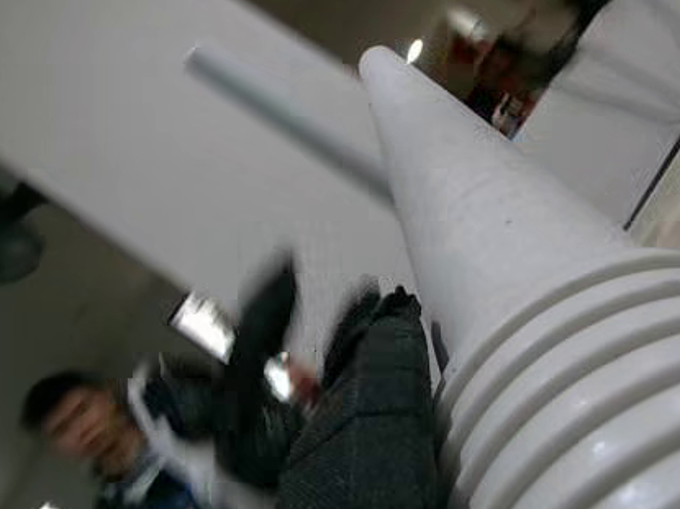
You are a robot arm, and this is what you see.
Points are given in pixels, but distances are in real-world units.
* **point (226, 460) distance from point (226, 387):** 36 mm.
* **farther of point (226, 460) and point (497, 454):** Point (226, 460).
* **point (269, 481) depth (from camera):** 293 mm.
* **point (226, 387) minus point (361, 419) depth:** 216 mm.
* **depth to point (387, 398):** 72 mm.
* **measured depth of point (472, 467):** 68 mm.
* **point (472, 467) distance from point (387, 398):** 12 mm.
